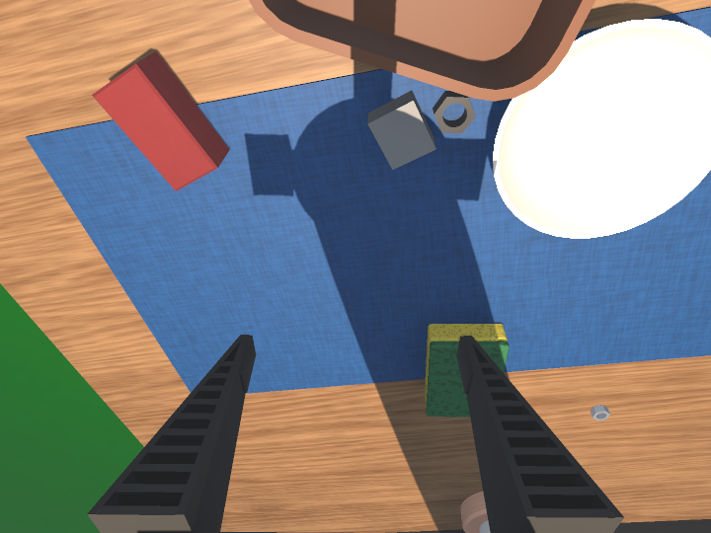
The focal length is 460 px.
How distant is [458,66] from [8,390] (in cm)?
242.1

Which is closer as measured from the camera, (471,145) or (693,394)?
(471,145)

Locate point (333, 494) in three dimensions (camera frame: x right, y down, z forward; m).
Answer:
(-0.025, 0.260, 0.529)

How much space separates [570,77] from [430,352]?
0.650 feet

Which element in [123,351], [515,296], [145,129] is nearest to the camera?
[145,129]

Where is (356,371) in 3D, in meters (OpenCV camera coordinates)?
(0.001, 0.089, 0.393)

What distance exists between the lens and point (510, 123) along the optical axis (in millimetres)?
235

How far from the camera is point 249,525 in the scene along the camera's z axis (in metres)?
0.591

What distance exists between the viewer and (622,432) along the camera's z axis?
429 mm

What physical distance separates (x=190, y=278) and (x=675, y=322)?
358mm

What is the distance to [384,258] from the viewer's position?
12.53 inches

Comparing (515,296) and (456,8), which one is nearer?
(456,8)

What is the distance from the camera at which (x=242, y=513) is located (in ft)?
1.875

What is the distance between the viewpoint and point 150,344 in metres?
0.389

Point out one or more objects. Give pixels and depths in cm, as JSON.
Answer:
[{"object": "nut", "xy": [458, 122], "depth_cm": 25.2}, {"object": "bowl", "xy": [609, 131], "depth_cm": 25.3}, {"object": "block", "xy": [401, 130], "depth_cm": 24.5}, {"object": "sponge", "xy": [446, 368], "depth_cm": 34.8}]

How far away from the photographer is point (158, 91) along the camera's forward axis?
0.757ft

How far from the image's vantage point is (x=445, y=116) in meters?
0.257

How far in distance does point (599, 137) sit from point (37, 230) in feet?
1.200
